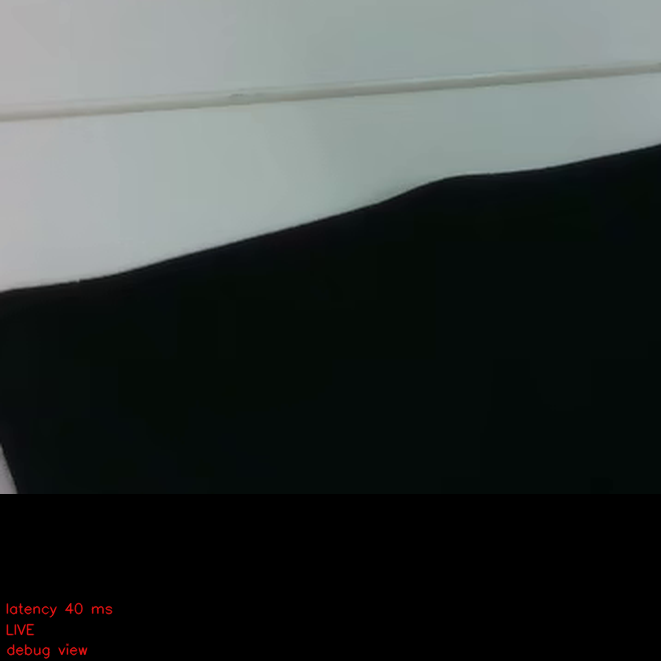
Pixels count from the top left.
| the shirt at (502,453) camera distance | 0.249 m |
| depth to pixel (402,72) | 0.320 m |
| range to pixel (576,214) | 0.300 m |
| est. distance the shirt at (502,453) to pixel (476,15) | 0.151 m |
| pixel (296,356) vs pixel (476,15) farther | pixel (476,15) |
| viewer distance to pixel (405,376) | 0.254 m |
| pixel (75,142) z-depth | 0.274 m |
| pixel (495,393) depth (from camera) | 0.258 m |
